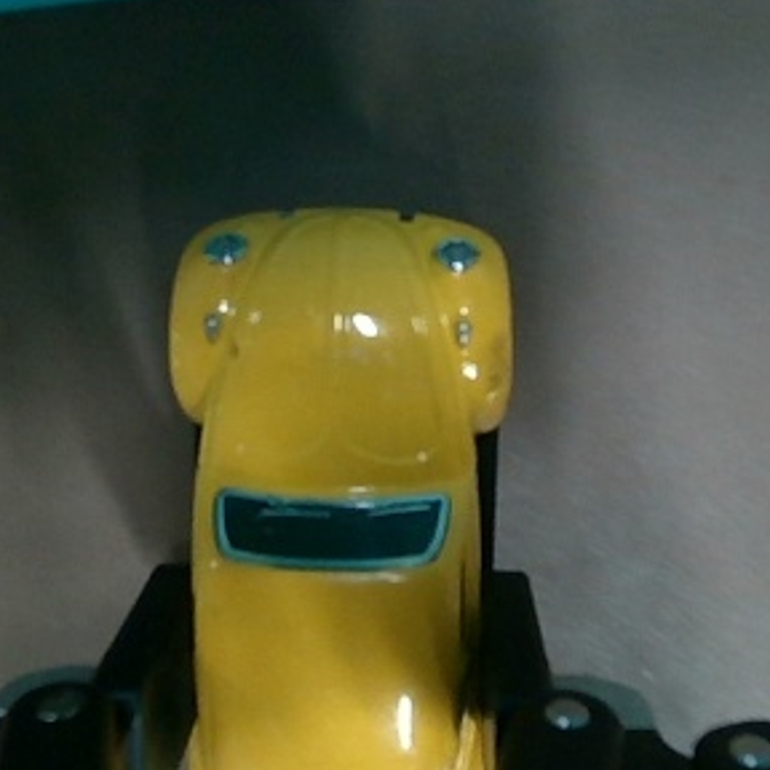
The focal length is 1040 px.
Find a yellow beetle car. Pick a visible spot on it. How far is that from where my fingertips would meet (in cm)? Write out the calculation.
Where the fingertips would meet: pixel (339, 665), depth ≈ 16.4 cm
Yellow beetle car: pixel (338, 335), depth ≈ 13.9 cm
Forward = object depth − fingertip depth = 13.9 − 16.4 = -2.5 cm
Right of the fingertips ≈ 0.2 cm
Down from the fingertips ≈ -5.4 cm
Straight-line distance = √(forward² + right² + down²) = √((-2.5)² + 0.2² + (-5.4)²) = 6.0 cm
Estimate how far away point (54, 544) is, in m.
0.171
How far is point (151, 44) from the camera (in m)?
0.156
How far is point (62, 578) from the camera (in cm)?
17.2
